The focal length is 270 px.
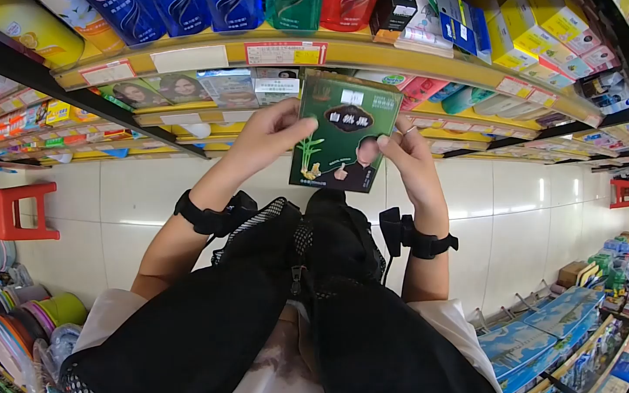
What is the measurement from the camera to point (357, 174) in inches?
12.08

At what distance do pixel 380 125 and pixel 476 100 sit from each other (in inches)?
14.30

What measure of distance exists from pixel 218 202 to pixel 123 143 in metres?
0.716

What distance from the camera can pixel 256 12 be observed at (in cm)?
22.9

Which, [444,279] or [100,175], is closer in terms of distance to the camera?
[444,279]

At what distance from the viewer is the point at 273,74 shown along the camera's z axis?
434 mm

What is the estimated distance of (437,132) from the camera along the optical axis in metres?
0.845

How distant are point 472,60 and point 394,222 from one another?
9.83 inches

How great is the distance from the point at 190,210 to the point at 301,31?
0.777 ft

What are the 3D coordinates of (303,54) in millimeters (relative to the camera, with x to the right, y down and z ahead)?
(-10, -165, 282)

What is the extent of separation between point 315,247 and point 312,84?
0.817 ft

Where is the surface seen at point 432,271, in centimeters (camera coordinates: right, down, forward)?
(15.7, 9.9, 32.1)

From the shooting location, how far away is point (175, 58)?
25.6cm

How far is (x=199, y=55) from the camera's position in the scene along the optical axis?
0.853ft

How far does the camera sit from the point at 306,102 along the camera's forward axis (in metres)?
0.248

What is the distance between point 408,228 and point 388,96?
17.4 cm

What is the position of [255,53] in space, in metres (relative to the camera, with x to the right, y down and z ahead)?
(-0.065, -0.165, 0.272)

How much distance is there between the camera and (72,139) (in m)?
0.628

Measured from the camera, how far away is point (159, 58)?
0.248 metres
